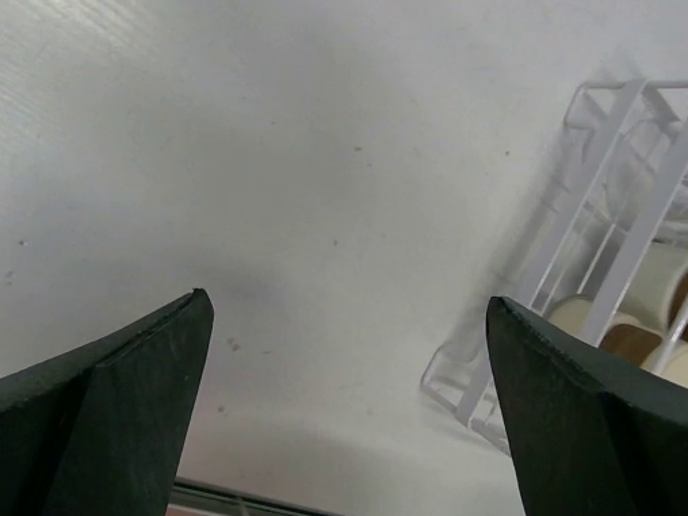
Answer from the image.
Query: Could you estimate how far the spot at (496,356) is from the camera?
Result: approx. 0.138 m
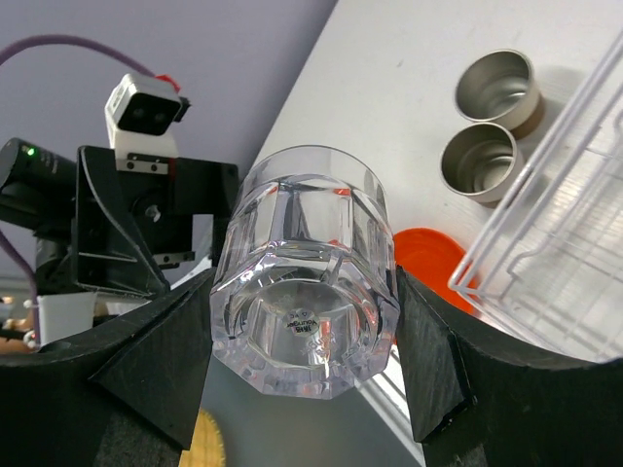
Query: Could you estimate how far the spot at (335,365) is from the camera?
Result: approx. 0.134 m
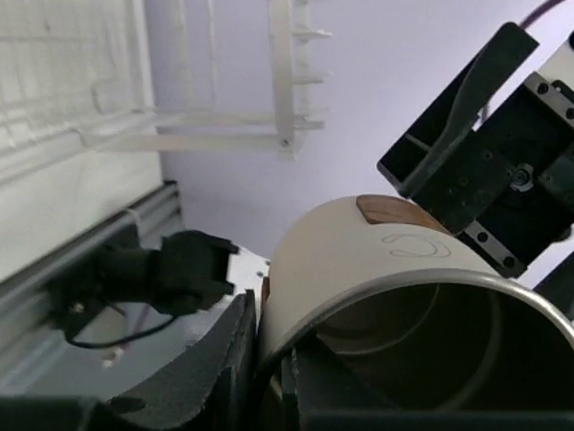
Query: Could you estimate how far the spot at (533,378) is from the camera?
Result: approx. 0.133 m
